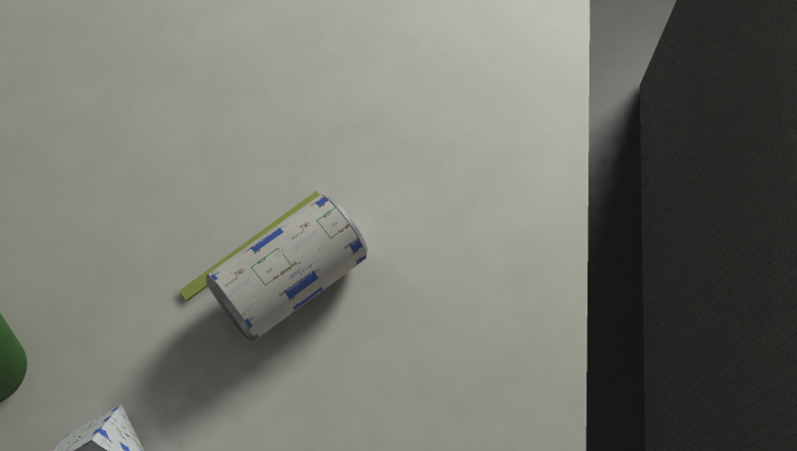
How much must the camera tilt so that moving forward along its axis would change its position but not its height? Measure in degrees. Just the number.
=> 67
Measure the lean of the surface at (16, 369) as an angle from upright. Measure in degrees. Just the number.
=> 8
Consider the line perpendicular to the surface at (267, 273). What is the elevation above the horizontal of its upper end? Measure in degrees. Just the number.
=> 78
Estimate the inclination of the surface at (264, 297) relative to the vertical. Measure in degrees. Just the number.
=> 53
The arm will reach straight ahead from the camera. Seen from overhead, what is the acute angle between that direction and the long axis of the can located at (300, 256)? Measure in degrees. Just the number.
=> 52
